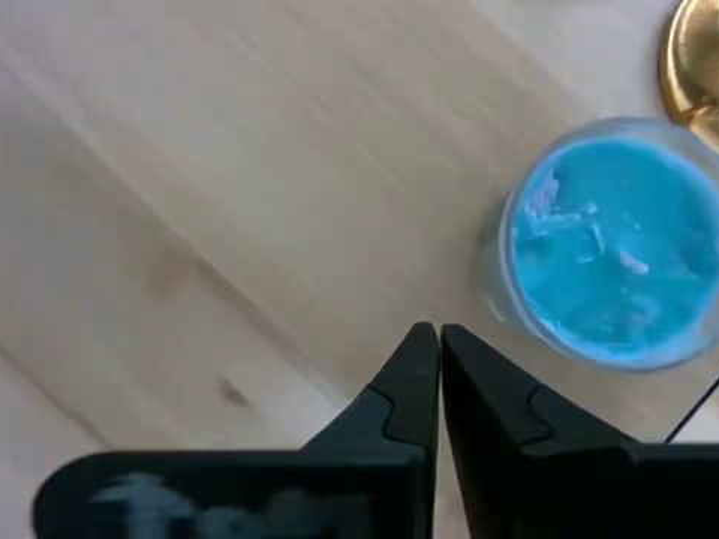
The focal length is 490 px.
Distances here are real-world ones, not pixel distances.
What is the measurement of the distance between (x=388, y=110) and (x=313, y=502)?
126 millimetres

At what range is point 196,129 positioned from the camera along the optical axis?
14.6cm

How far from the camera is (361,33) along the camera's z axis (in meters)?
0.145

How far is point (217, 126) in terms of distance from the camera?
14.6 centimetres

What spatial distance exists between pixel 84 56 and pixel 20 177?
19.7 cm

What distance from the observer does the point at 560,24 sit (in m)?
0.141

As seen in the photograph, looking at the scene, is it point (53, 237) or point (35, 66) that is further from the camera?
point (53, 237)

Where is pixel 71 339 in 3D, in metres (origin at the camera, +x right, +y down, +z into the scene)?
(-0.167, 0.041, 0.298)

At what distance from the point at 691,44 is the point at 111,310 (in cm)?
30.5

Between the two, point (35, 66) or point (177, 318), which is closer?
point (35, 66)

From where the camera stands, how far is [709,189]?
10.0 cm

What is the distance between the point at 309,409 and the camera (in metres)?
0.286

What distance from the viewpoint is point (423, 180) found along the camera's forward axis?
0.463ft

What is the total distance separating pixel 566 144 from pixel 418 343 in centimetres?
5.4

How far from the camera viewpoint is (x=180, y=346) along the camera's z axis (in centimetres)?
29.3

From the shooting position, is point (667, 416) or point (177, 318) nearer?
point (667, 416)

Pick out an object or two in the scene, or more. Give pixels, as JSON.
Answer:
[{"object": "glass", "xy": [620, 250]}]

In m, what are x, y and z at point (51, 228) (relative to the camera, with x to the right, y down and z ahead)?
(-0.181, -0.024, 0.303)
